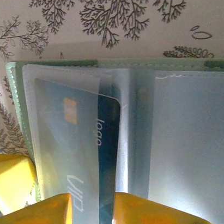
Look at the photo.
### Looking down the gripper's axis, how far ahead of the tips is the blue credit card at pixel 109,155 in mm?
10 millimetres

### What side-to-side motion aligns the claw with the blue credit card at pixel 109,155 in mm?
7 millimetres to the right

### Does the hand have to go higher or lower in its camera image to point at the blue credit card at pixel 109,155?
up

